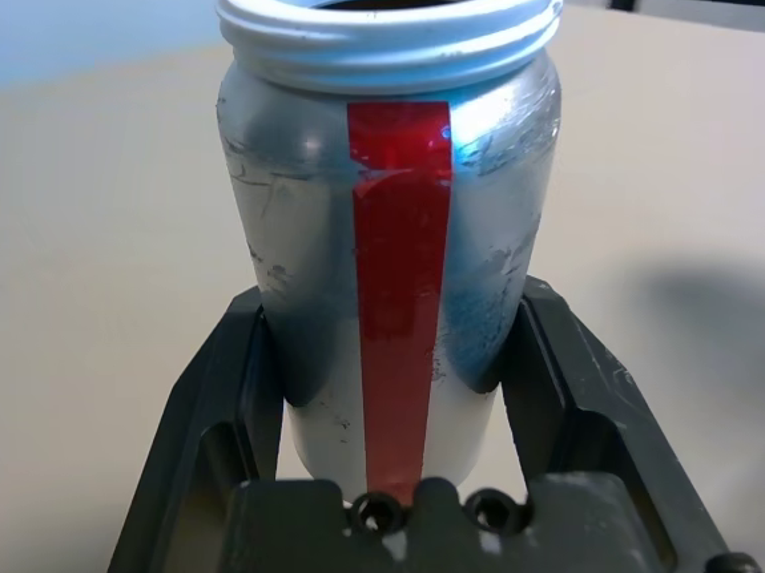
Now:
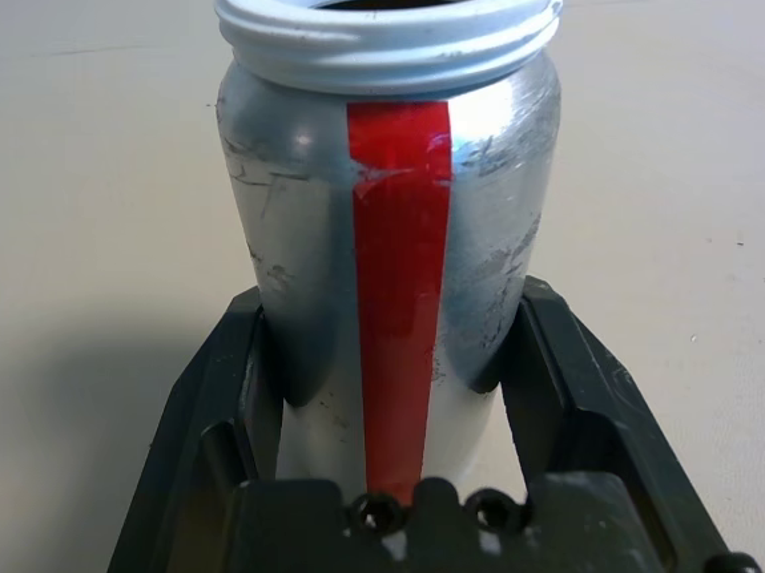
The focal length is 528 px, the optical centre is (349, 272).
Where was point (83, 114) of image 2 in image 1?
[9, 349]
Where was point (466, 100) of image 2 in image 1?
moved
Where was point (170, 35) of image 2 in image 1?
[82, 236]
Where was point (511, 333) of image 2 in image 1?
on the gripper
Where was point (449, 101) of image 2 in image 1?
moved
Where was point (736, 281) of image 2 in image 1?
hidden
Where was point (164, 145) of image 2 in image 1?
[92, 368]
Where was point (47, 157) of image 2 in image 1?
out of view
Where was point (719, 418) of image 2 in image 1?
hidden
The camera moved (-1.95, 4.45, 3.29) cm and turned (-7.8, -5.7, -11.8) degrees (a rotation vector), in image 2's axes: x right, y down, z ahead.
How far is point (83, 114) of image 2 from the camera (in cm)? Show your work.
Same point in image 1: (9, 349)
Lens distortion: small
Without the rotation = (9, 349) rotated by (7.8, 5.7, 11.8) degrees = (79, 213)
Parallax in y = 213 - 114 = 99 px
Pixels from centre = 213 - 272 = -59 px
Depth = (focal length * move down - pixels from centre * move ahead) / parallax = (528 * 4.45 - (-59) * 3.29) / 99 = (2349.6 - (-194.11)) / 99 = 2543.71 / 99 = 25.7 cm
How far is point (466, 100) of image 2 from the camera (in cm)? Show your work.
Same point in image 1: it moved, so can't triangulate
Depth by eye ≈ 6.3 cm
